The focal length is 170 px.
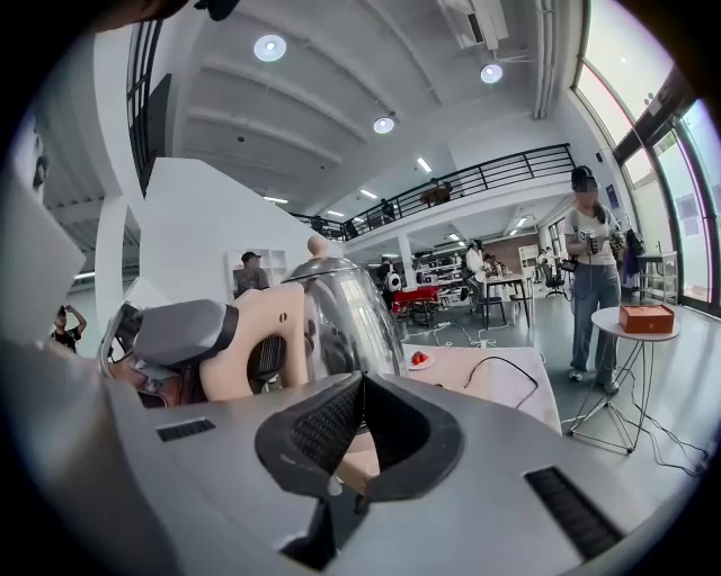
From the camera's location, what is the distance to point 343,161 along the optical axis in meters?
5.091

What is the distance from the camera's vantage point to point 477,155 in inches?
122.61

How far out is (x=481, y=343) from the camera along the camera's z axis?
5.815 ft

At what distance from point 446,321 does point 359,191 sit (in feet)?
18.616

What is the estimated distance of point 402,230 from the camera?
4.450 m

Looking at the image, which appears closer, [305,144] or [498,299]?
[498,299]

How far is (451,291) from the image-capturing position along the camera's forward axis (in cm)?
408.7

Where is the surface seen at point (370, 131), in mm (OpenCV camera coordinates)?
(231, -4647, 4007)

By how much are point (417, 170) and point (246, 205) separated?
5.566m

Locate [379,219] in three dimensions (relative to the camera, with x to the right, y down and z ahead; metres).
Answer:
(0.537, -2.151, 5.217)

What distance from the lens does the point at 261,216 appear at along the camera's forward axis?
8.060 feet

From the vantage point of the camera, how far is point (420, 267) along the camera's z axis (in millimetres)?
4445

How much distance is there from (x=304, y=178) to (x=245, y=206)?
4127 mm

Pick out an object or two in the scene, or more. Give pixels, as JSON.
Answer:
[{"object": "kettle", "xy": [337, 309]}]

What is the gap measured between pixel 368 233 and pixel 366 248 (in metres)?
0.511

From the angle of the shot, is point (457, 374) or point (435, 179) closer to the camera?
point (457, 374)

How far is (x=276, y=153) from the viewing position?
4.138 metres

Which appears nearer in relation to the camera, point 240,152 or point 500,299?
point 500,299
